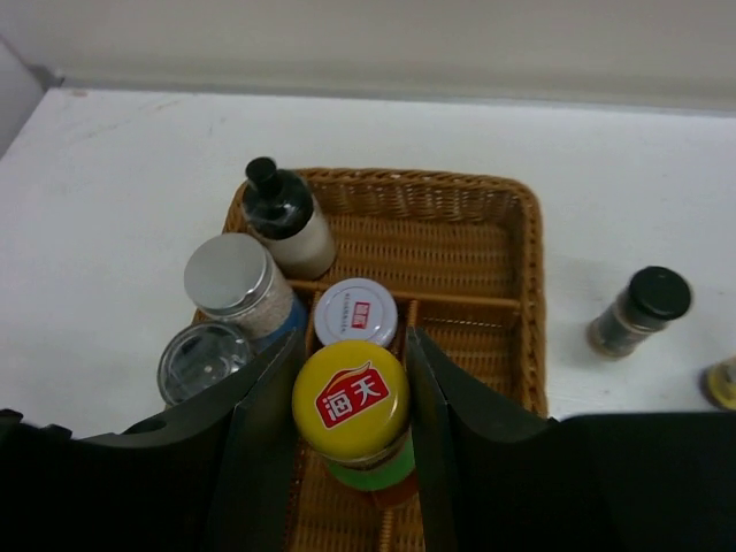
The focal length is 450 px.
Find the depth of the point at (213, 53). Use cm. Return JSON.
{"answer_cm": 59.8}
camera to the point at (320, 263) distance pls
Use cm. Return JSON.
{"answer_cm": 43.9}
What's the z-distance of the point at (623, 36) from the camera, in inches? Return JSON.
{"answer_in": 18.3}
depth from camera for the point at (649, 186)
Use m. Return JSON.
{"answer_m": 0.468}
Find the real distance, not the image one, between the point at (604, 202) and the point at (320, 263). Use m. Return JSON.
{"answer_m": 0.300}
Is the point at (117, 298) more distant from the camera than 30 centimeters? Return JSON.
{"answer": true}
